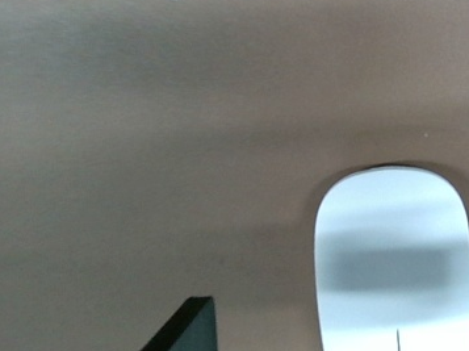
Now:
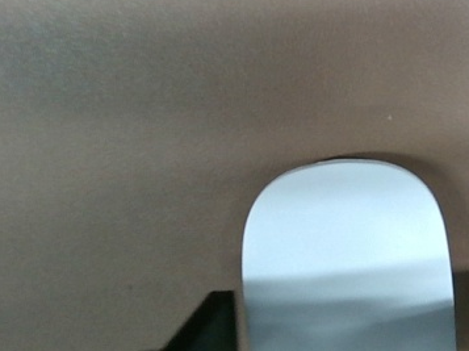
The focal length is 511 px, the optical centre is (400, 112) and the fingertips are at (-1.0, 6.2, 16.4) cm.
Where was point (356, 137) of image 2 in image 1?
[399, 147]
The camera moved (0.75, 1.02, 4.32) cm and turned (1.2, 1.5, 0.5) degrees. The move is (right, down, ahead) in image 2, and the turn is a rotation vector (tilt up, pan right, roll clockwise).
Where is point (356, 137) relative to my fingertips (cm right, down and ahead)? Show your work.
Match in image 1: (399, 147)
Lens distortion: small
Without the rotation = (399, 147) rotated by (-1.2, -1.5, -0.5) degrees = (386, 158)
Shift in x = 386 - 356 = 30 px
Pixels from centre = 386 - 400 = -14 px
Depth = (focal length * move right - pixels from centre * move ahead) / shift = (511 * 0.75 - (-14) * 4.32) / 30 = (383.25 - (-60.48)) / 30 = 443.73 / 30 = 14.8 cm
Right of the camera = (x - centre x) * depth / focal length = (356 - 400) * 14.8 / 511 = -1.3 cm
Down from the camera = (y - centre y) * depth / focal length = (137 - 112) * 14.8 / 511 = 0.7 cm
Offset = (right, down, depth) - fingertips = (-1.3, 0.7, 14.8) - (-1.0, 6.2, 16.4) = (-0.3, -5.5, -1.6) cm
Would closing now pinch that exact spot? no
